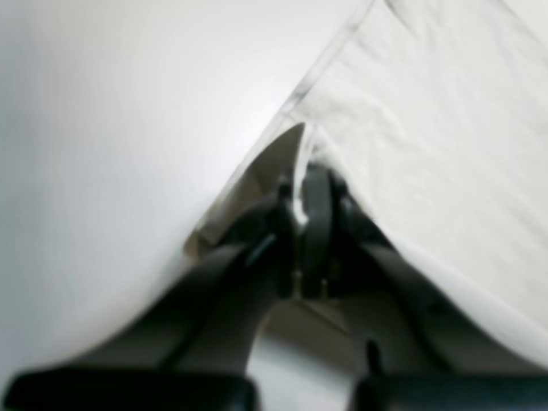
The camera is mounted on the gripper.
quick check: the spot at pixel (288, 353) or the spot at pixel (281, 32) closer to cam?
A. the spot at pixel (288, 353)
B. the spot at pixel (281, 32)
A

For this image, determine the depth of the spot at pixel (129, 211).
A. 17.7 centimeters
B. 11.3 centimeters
A

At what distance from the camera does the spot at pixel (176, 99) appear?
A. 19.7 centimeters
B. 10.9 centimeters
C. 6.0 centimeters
A

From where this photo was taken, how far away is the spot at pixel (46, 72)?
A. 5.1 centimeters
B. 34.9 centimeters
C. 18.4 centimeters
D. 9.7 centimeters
C

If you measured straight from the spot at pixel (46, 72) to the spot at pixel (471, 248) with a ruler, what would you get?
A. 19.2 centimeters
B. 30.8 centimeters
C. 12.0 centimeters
B

